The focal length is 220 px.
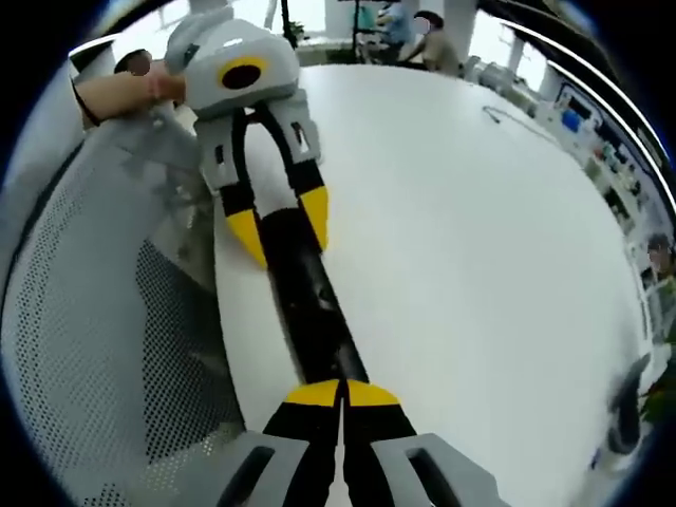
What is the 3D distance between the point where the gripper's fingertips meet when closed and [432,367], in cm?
5.8

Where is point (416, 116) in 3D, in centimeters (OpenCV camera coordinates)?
(13.6, -27.3, 30.4)

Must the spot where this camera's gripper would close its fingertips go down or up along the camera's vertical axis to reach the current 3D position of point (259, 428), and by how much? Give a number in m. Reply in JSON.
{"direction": "down", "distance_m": 0.050}

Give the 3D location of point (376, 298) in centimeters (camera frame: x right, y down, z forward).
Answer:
(2.8, 1.9, 16.2)

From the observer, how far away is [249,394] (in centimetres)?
12.9

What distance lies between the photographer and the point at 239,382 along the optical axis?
0.132 metres

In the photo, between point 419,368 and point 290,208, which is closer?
point 419,368

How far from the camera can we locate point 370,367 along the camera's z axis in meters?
0.140

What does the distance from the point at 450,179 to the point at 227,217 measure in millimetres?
239

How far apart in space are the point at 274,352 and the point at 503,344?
0.183m

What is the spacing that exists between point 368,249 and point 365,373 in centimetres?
9.6

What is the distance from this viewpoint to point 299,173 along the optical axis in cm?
14.3

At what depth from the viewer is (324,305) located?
13.9cm

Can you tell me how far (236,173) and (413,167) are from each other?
194 millimetres

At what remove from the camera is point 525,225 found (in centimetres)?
20.3

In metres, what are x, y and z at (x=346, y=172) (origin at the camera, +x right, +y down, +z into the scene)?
(0.009, -0.107, 0.221)

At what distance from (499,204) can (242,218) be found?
0.277m

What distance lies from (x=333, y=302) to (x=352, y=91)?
45.3cm

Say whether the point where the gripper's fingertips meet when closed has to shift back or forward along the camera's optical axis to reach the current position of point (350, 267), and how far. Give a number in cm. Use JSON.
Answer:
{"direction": "forward", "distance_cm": 4.4}

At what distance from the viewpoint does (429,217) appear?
0.197m

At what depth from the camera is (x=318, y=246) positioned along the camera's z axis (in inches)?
6.45

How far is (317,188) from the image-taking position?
0.148 metres

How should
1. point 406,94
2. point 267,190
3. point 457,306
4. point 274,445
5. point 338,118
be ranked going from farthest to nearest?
1. point 406,94
2. point 338,118
3. point 267,190
4. point 457,306
5. point 274,445

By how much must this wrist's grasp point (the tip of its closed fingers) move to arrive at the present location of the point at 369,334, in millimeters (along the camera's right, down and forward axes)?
(10, -13, 22)

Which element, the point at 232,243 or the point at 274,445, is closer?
the point at 274,445

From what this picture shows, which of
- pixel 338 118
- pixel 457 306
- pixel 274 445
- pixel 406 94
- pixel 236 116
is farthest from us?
pixel 406 94

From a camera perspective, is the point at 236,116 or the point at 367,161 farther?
the point at 367,161
